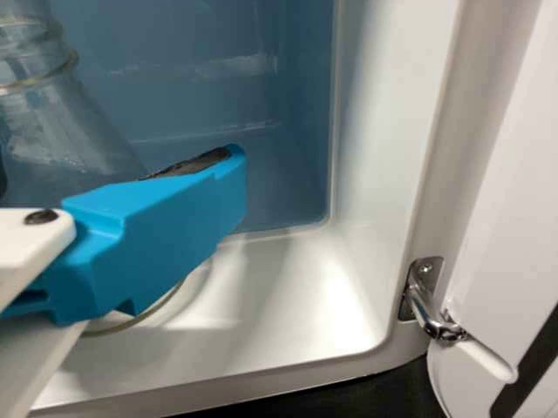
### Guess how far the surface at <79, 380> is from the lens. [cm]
~16.1 centimeters.

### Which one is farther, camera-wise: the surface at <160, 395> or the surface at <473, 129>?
The surface at <160, 395>.

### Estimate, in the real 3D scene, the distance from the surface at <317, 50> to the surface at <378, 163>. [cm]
~7.8 centimeters.

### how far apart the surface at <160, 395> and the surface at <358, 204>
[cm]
~11.8 centimeters.

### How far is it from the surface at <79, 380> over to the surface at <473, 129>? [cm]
~17.4 centimeters.

